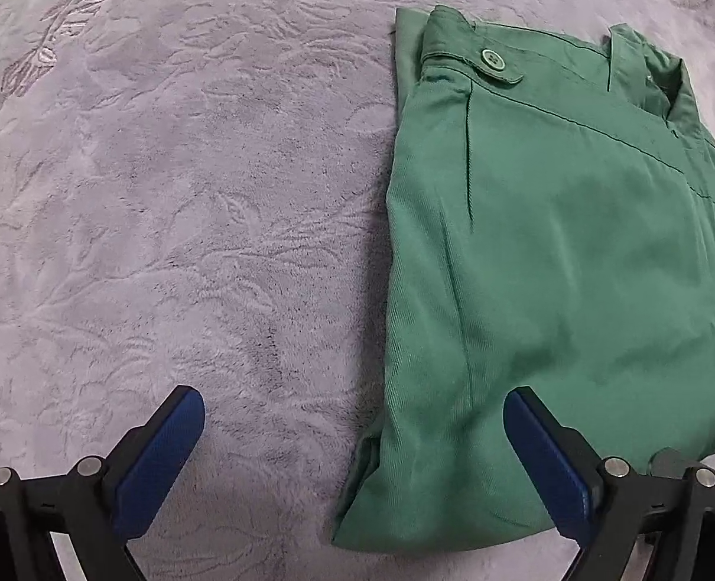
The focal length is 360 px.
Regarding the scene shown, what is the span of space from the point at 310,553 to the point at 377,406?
77 millimetres

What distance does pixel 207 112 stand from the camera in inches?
6.13

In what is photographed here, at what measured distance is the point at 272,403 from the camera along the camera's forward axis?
0.468ft

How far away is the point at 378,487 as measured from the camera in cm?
12.8

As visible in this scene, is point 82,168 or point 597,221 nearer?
point 82,168

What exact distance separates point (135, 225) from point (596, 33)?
0.431 meters

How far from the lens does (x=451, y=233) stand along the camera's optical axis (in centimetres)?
14.7

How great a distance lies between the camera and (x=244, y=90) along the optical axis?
162mm

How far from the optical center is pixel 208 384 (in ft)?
0.452

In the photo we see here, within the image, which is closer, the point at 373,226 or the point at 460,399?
the point at 460,399

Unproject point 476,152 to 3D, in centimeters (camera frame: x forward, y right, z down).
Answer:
(16.0, 5.7, -6.5)

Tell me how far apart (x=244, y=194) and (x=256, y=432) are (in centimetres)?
10.3

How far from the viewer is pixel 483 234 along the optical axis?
0.152 m

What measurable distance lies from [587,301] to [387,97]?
0.489 feet

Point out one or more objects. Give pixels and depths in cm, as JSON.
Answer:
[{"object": "shorts", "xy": [575, 259], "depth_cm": 15.9}]

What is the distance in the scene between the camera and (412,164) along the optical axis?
0.150m

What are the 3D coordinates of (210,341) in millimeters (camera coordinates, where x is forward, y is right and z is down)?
(141, -60, 21)

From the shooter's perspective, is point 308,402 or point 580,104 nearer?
point 308,402
